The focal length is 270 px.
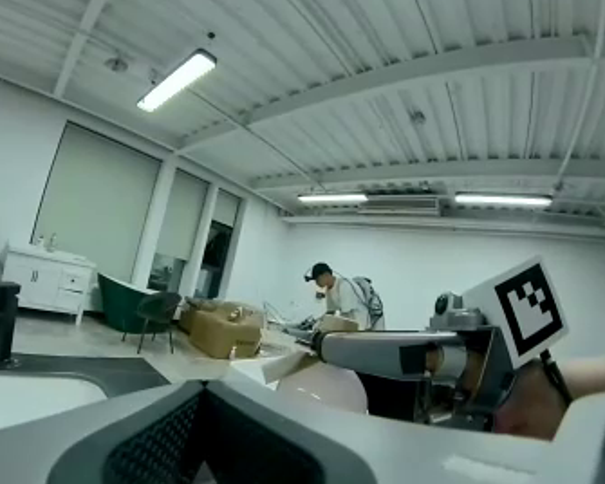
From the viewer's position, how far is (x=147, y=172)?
3468mm

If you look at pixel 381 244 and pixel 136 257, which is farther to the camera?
pixel 381 244

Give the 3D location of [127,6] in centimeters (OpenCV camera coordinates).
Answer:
(-111.6, -183.3, 138.5)

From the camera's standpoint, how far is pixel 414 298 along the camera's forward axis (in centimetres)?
444.4

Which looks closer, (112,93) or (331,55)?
(331,55)

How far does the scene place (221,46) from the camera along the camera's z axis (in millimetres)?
1935

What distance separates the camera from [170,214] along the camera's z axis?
3.84 meters

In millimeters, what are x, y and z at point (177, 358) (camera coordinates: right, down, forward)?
(-1246, 1259, 2513)

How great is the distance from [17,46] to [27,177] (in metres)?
1.52

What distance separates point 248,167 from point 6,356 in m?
4.33

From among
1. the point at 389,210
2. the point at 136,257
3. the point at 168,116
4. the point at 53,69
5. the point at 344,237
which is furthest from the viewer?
the point at 344,237

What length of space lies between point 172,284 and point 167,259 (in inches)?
17.85

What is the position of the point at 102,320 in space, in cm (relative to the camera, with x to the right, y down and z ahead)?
(-247.9, 103.3, 272.3)

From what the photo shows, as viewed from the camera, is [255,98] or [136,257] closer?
[255,98]

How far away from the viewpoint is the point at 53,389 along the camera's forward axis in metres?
0.34

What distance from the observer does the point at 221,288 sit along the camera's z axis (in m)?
4.50

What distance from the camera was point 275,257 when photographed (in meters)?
5.25

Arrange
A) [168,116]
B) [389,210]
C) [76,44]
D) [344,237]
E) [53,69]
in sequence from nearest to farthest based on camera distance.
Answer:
[76,44] → [53,69] → [168,116] → [389,210] → [344,237]

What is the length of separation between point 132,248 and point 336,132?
10.187 feet

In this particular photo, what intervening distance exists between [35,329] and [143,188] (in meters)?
2.45

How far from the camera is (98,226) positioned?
2.88 metres

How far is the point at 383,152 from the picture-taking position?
11.338ft

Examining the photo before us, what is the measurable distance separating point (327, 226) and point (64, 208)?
171.99 inches
